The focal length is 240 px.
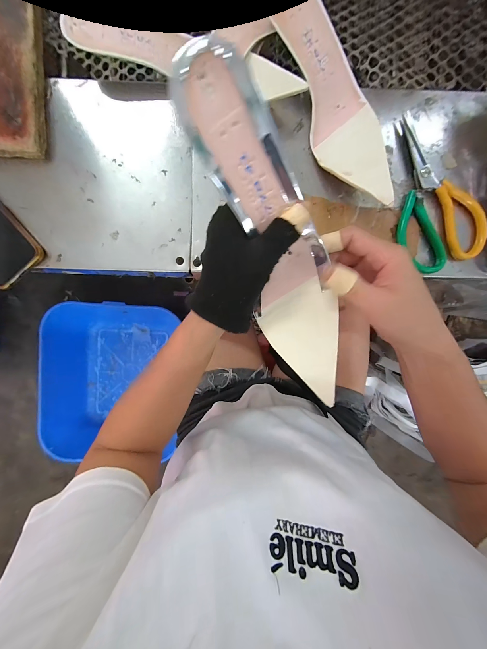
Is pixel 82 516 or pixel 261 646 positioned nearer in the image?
pixel 261 646

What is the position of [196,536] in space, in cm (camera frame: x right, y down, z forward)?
(-3.0, 13.2, 14.7)

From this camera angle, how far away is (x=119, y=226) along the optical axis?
30.8cm

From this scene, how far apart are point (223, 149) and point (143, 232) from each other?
0.612 feet

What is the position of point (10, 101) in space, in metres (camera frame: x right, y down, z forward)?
(-0.273, -0.261, 0.275)

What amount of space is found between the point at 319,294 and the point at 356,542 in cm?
18.1

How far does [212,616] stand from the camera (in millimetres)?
125

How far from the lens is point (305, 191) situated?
0.998 feet

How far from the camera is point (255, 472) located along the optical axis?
18.5 centimetres

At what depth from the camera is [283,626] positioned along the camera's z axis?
0.414 ft

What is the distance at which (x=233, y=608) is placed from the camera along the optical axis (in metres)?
0.128

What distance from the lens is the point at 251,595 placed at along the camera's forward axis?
13.3 centimetres

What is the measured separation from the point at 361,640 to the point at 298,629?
32 mm

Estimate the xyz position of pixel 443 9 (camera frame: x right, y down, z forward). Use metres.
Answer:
(0.257, -0.404, 0.301)

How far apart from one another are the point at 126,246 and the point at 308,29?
0.321 metres

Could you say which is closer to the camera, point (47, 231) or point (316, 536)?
point (316, 536)

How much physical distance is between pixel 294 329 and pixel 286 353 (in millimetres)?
24

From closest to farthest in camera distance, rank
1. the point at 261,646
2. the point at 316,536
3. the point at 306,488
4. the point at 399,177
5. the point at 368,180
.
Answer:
the point at 261,646 < the point at 316,536 < the point at 306,488 < the point at 368,180 < the point at 399,177

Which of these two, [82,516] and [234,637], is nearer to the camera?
[234,637]

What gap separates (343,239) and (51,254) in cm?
35.9

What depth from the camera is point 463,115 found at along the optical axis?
29.9 centimetres

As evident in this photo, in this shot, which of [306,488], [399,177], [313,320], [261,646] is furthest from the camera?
[399,177]

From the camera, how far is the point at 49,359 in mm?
876
